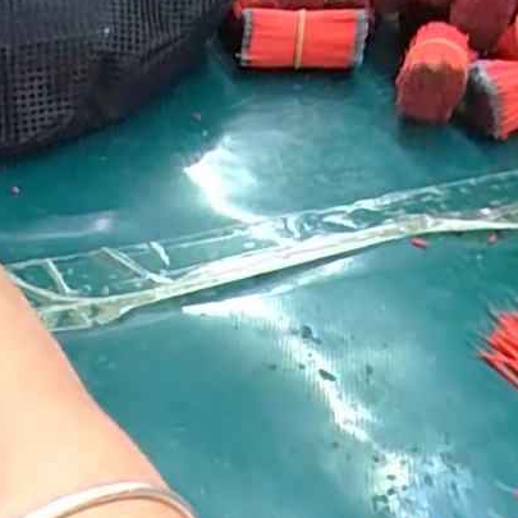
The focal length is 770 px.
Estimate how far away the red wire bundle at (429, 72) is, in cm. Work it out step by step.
Edge pixels: (450, 24), (415, 121)
Physical size: about 5.6 cm
Size in the image = sqrt((450 - 415)^2 + (121 - 24)^2) = 103 px
Depth = focal length * physical size / size in the image = 770 * 5.6 / 103 = 41.9 cm
